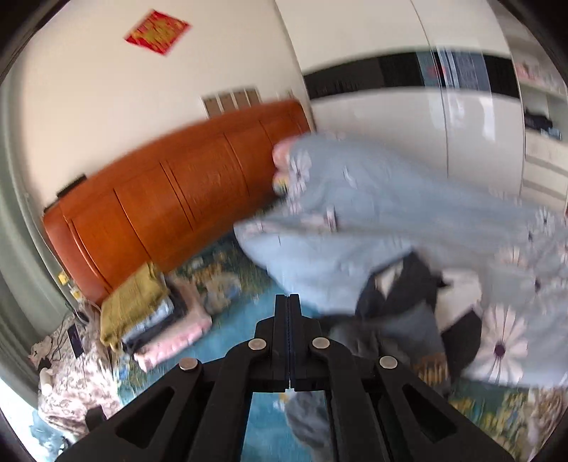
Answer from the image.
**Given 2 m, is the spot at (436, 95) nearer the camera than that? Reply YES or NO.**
YES

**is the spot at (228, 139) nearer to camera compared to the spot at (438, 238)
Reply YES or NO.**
NO

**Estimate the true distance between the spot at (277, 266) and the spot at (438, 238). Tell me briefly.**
Approximately 0.567 m.

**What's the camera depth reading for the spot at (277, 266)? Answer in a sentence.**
It's 0.695 m away.

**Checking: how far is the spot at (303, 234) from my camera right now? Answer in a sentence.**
The depth is 0.664 m.

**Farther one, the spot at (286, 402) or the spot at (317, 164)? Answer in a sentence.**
It's the spot at (317, 164).

